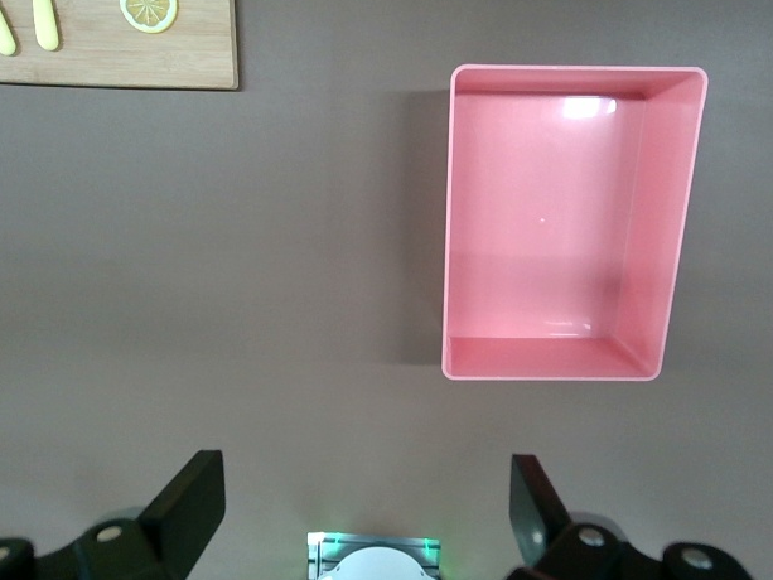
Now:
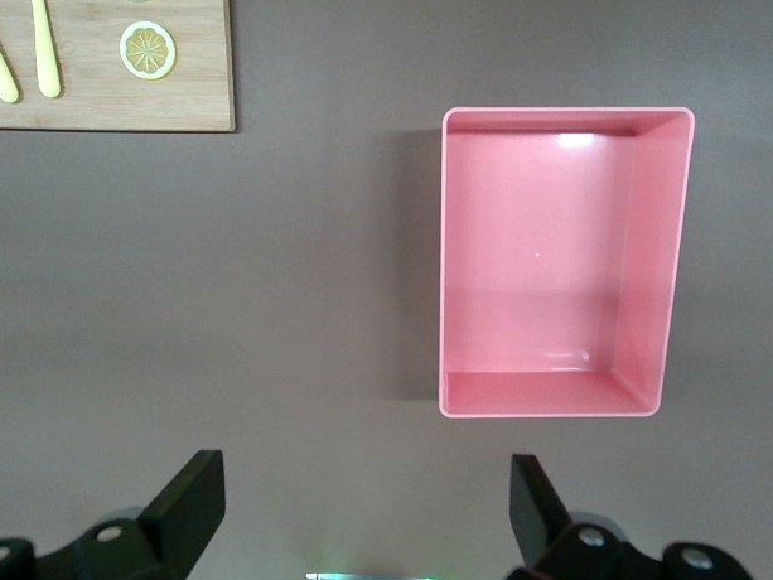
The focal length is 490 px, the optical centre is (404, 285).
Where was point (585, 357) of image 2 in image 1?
[587, 326]
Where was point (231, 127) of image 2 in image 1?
[234, 85]
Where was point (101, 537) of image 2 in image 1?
on the gripper
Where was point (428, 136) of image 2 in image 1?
[434, 97]
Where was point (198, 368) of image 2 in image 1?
[202, 330]
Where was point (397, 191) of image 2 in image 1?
[403, 152]
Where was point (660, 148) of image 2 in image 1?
[670, 110]
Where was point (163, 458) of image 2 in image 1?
[167, 418]
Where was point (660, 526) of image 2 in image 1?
[655, 490]
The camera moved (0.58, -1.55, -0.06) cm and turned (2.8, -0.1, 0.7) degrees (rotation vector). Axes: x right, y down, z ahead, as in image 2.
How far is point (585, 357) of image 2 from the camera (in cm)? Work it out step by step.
In image 1: (587, 326)
Lens distortion: small
With the camera's turn undone = (587, 326) rotated by (-2.8, 0.1, -0.7) degrees = (590, 348)
Parallax in y = 348 - 357 = -9 px, too small to triangulate
Depth ≈ 62.1 cm
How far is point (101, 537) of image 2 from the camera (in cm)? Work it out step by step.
In image 1: it moves with the camera, so can't triangulate
Depth ≈ 10.3 cm
